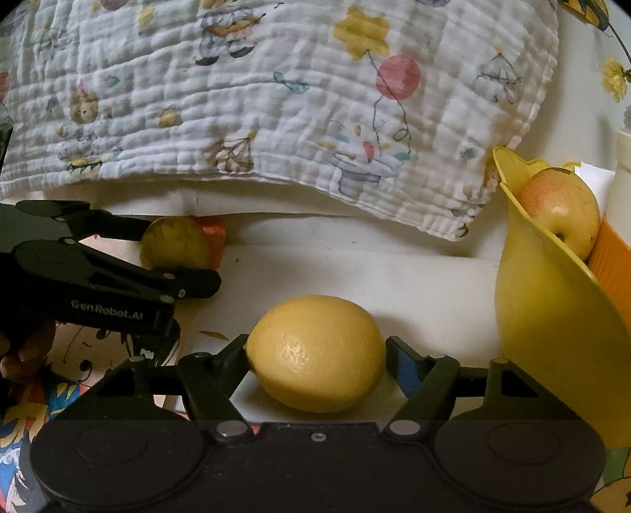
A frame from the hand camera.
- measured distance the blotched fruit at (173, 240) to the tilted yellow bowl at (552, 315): 20.7 centimetres.
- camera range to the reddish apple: 10.7 centimetres.
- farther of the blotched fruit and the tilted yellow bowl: The blotched fruit.
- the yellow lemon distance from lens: 10.3 centimetres.
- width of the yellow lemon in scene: 5.7 centimetres.
